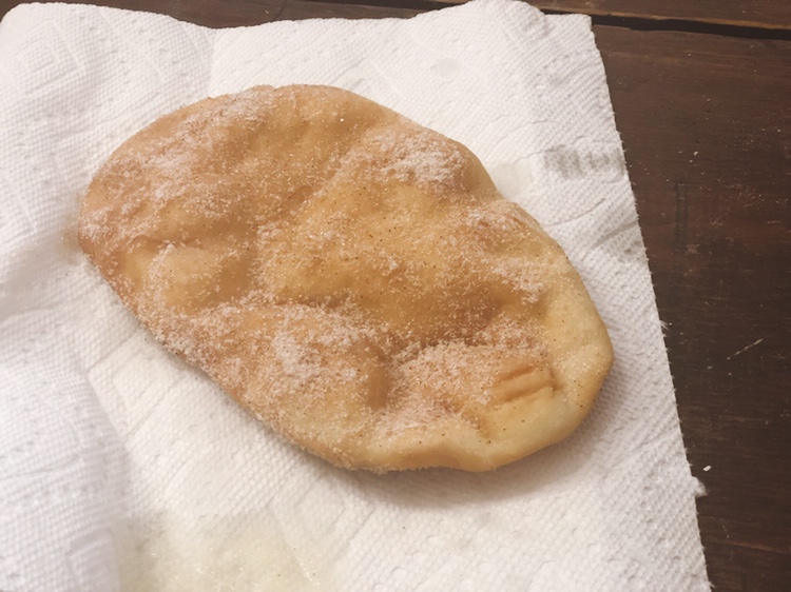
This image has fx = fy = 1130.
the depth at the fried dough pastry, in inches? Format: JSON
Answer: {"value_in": 15.7}
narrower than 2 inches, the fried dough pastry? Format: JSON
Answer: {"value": false}
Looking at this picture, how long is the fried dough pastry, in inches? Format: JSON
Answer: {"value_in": 7.5}
